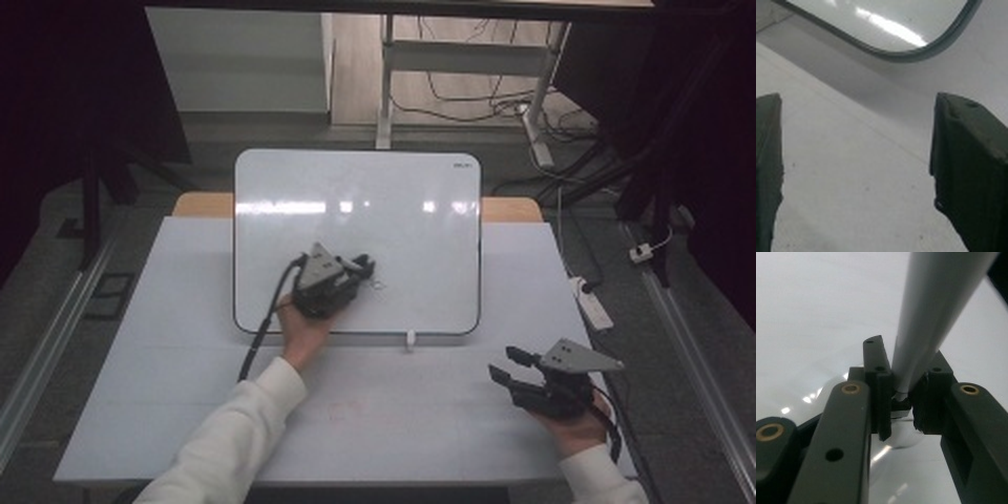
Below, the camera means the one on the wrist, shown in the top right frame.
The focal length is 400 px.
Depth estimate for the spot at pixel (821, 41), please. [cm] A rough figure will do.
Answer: About 23 centimeters.
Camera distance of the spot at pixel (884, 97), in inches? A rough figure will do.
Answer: Depth: 8 inches.
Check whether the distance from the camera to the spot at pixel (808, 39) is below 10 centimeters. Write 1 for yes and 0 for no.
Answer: 0
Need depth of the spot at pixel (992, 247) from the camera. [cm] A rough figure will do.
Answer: Estimated at 8 centimeters.
